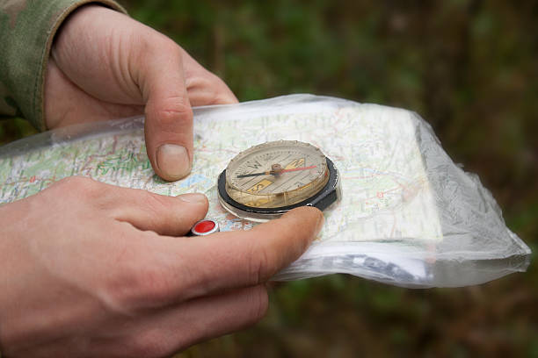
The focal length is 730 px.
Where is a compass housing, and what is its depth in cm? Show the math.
Position in the image: (278, 211)
Opposite edges: (223, 207), (340, 190)
Apparent span = √((340 − 223)² + (207 − 190)²) = 118 px
Real span ≈ 5.7 cm
Depth = focal length × real span / apparent span = 730 × 5.7 / 118 = 35.3 cm
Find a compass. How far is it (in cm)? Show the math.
Position in the image: (278, 180)
Opposite edges: (218, 189), (338, 172)
Apparent span = √((338 − 218)² + (189 − 172)²) = 121 px
Real span ≈ 6.0 cm
Depth = focal length × real span / apparent span = 730 × 6.0 / 121 = 36.2 cm
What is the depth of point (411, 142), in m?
0.40
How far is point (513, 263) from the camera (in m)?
0.35
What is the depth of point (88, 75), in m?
0.46
